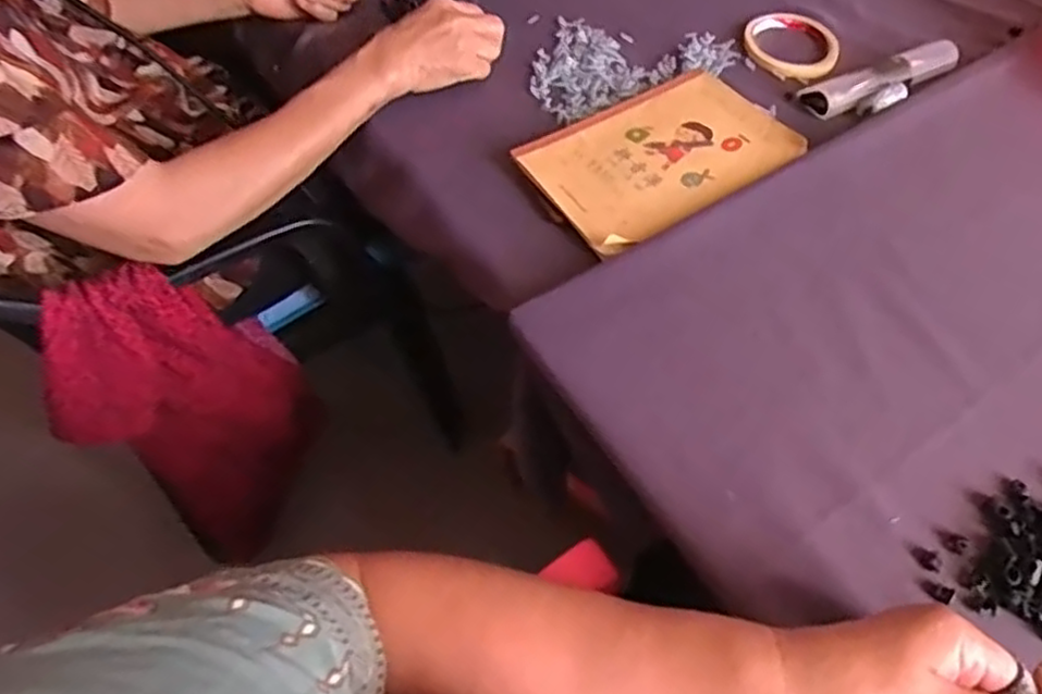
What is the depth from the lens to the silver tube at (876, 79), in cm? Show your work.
Edges: (807, 111), (960, 56)
True span across the view ≈ 15.0 cm
Span in the image = sqrt((960 - 807)^2 + (111 - 56)^2) = 163 px
Focal length ≈ 750 px
Depth = focal length * true span / span in the image = 750 * 15.0 / 163 = 69.0 cm
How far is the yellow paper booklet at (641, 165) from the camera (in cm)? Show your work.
Edges: (510, 151), (807, 142)
True span across the view ≈ 24.9 cm
Span in the image = sqrt((807 - 510)^2 + (151 - 142)^2) = 297 px
Depth = focal length * true span / span in the image = 750 * 24.9 / 297 = 62.9 cm
